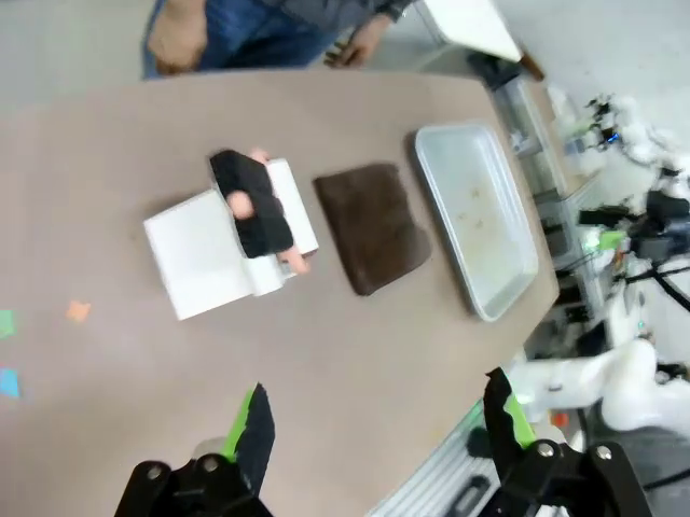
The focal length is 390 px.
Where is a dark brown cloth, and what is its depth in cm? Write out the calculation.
Location: (382, 245)
Edge pixels: (353, 170), (396, 278)
Size in pixels = √((396 − 353)² + (278 − 170)²) = 116 px
Real size ≈ 16.0 cm
Depth = focal length × real size ÷ size in pixels = 390 × 16.0 ÷ 116 = 53.8 cm
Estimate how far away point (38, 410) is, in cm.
25.3
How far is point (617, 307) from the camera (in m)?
1.75
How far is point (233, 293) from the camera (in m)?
0.34
